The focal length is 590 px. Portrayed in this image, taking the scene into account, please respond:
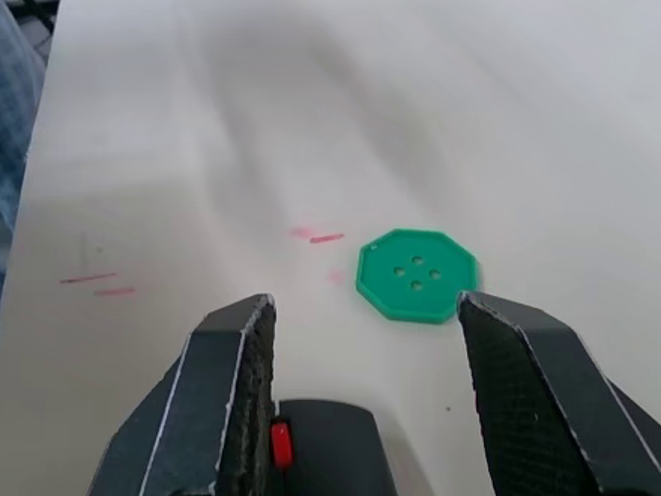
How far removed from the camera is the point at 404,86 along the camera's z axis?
34.4cm

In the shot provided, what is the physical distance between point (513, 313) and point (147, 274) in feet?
0.596

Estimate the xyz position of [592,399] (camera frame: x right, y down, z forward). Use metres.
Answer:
(0.029, 0.017, 0.066)

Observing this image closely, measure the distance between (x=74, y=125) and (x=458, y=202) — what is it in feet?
0.672

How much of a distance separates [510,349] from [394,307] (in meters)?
0.141

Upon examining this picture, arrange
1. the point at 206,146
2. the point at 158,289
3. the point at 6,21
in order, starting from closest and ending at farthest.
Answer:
the point at 158,289 < the point at 206,146 < the point at 6,21

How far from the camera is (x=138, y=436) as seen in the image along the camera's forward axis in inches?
2.45

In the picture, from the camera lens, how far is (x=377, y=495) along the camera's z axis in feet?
0.495

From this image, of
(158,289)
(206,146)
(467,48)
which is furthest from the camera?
(467,48)

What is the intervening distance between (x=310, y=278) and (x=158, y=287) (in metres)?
0.060

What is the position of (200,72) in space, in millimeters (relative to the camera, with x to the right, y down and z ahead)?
(-78, -104, 353)

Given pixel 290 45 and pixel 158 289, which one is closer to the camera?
pixel 158 289

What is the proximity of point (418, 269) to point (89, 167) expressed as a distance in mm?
169

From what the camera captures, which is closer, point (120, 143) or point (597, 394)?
point (597, 394)

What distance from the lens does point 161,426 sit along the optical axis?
0.063m

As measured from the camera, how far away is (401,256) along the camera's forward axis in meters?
0.236

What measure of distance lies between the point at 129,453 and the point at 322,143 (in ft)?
0.830

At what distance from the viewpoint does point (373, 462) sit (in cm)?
15.7

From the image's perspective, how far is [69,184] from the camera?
277 millimetres

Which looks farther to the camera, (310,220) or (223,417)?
(310,220)

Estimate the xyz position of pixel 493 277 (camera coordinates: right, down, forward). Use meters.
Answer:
(0.065, 0.012, 0.238)

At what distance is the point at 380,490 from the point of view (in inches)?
6.02

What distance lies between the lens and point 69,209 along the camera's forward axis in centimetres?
26.4
